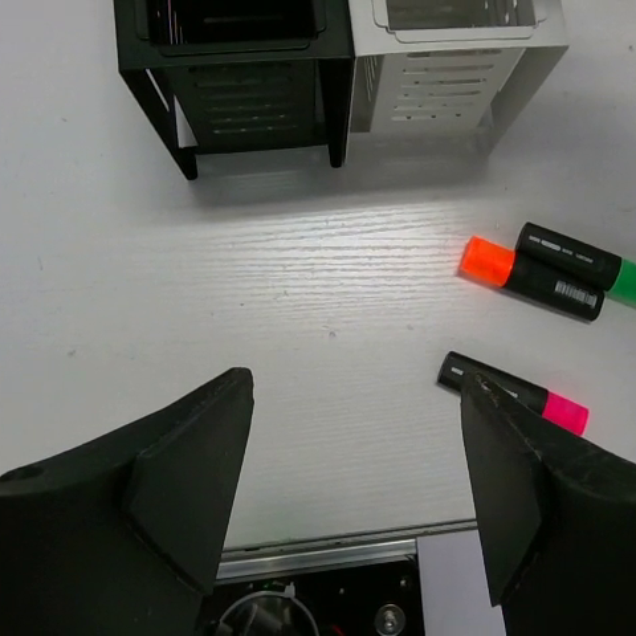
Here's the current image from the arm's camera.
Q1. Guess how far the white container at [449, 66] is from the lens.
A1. 27.6 centimetres

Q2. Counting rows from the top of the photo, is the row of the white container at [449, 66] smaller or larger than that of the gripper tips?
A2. smaller

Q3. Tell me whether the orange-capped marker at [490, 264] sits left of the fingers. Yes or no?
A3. no

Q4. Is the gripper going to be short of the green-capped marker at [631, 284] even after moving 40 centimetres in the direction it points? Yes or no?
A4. no

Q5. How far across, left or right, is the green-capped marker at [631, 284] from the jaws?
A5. 18.8 centimetres right

